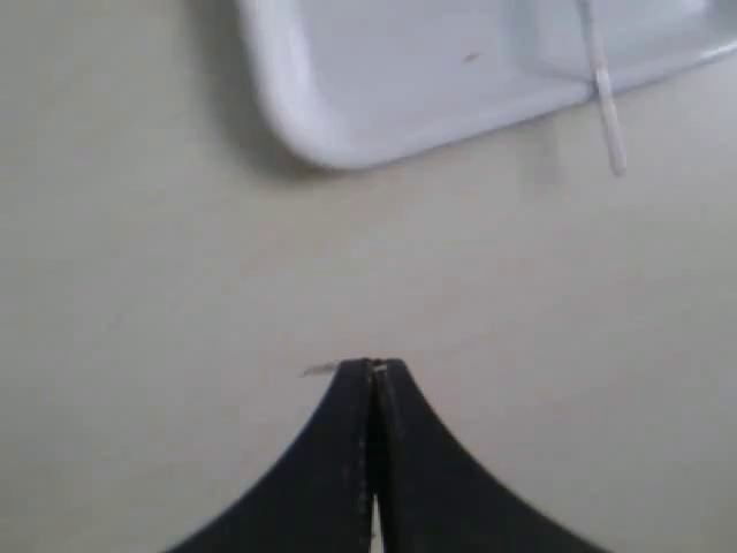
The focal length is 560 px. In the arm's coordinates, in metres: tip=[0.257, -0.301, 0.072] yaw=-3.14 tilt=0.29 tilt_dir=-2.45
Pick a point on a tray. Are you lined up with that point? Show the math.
Tray: at (377, 81)
Where the gripper would land: (317, 298)
Gap right in the image ≈ 0.021 m
Gap up in the image ≈ 0.076 m
Image right, in the arm's axes = (cos(yaw), sin(yaw)) = (cos(-3.14), sin(-3.14)) = (-1.000, -0.002)
Image up, in the arm's axes = (-sin(yaw), cos(yaw)) = (0.002, -1.000)
Move = gap right * image right + gap up * image up = 0.021 * (-1.000, -0.002) + 0.076 * (0.002, -1.000) = (-0.021, -0.076) m
Target = tip + move = (0.257, -0.301) + (-0.021, -0.076) = (0.236, -0.377) m
Length of the move = sqrt((-0.021)^2 + (-0.076)^2) = 0.079 m
Lined up (within 0.02 m)? 0.079 >= 0.02, so no
